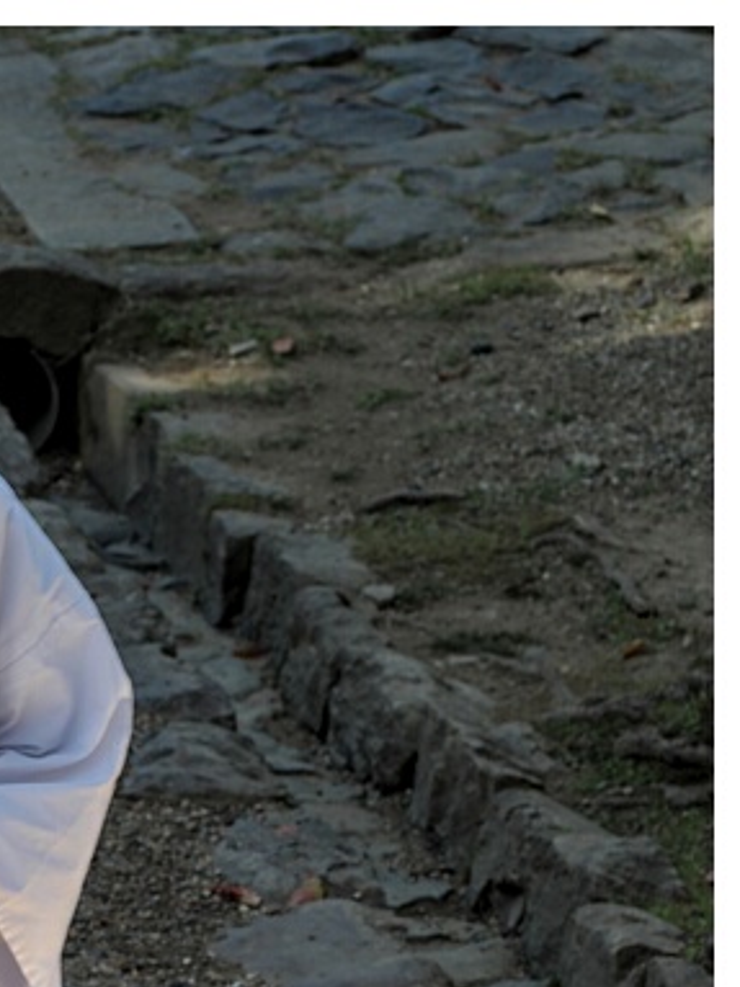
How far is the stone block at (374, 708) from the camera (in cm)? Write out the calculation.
Edges: (402, 654), (359, 780)
True size ≈ 31.3 cm
Size in the image = √((402 - 359)² + (780 - 654)²) = 133 px
Focal length ≈ 5360 px
Distance = focal length × true size / size in the image = 5360 × 31.3 / 133 = 1261.4 cm
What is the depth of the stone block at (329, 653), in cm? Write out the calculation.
Edges: (343, 599), (286, 710)
True size ≈ 30.7 cm
Size in the image = √((343 - 286)² + (710 - 599)²) = 125 px
Distance = focal length × true size / size in the image = 5360 × 30.7 / 125 = 1316.4 cm
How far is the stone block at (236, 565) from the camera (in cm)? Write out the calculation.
Edges: (272, 515), (211, 625)
True size ≈ 33.1 cm
Size in the image = √((272 - 211)² + (625 - 515)²) = 126 px
Distance = focal length × true size / size in the image = 5360 × 33.1 / 126 = 1408.1 cm
